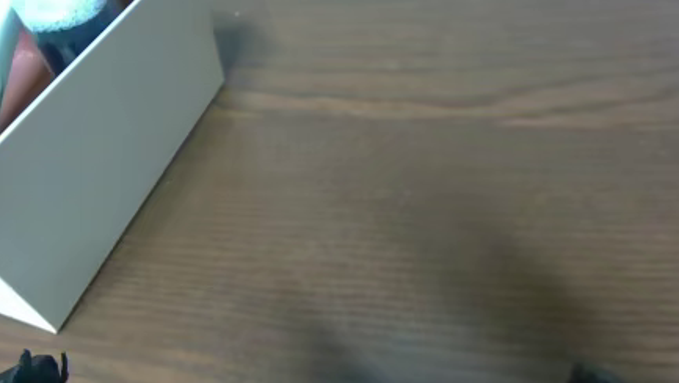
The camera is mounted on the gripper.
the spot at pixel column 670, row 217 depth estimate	256 millimeters
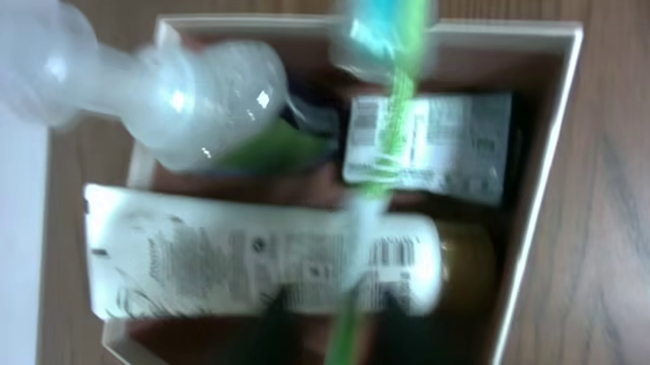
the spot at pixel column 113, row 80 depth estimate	105 millimeters
